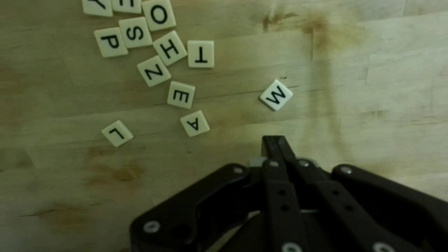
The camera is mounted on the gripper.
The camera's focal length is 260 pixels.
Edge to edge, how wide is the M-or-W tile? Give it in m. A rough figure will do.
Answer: 0.02
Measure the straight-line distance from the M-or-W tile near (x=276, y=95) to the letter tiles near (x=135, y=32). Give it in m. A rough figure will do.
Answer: 0.11
